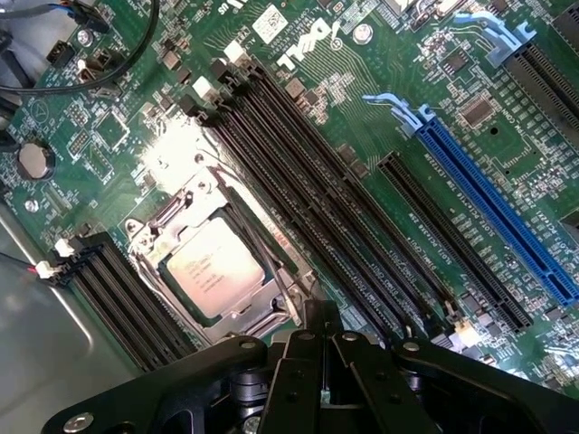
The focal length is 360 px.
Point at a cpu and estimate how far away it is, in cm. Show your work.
Position in the image: (214, 268)
Edge pixels: (190, 240), (240, 298)
Size in pixels = √((240 − 190)² + (298 − 240)²) = 77 px
Real size ≈ 3.8 cm
Depth = focal length × real size / size in pixels = 360 × 3.8 / 77 = 17.8 cm
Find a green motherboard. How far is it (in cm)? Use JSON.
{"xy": [363, 80], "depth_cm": 15.2}
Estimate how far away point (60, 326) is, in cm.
19.8
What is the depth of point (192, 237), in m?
0.178
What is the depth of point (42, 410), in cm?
16.7
